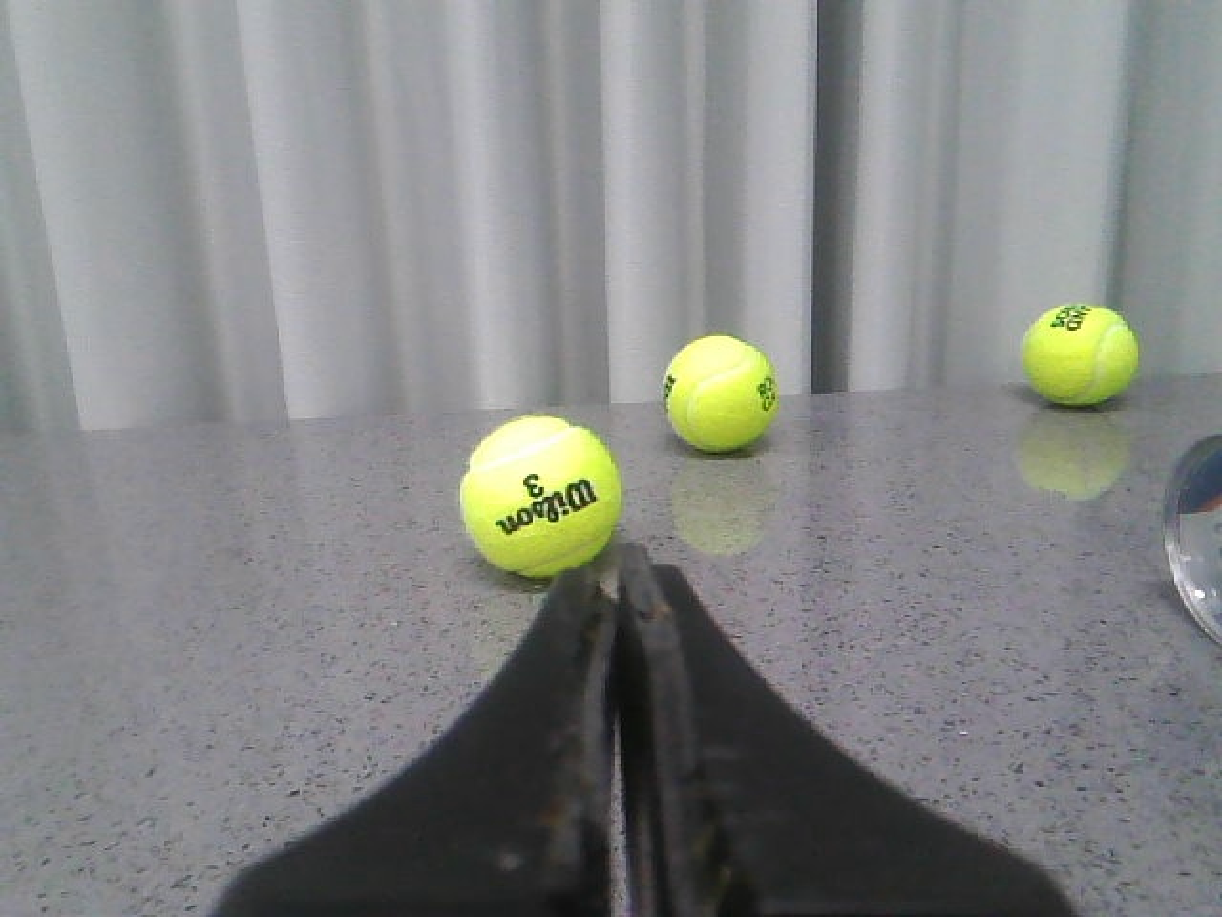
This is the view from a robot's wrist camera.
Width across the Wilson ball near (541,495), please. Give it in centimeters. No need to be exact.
7 cm

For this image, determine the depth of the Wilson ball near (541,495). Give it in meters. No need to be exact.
0.37 m

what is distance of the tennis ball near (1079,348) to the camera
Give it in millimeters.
588 mm

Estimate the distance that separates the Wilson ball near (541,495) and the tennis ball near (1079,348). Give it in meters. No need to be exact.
0.39 m

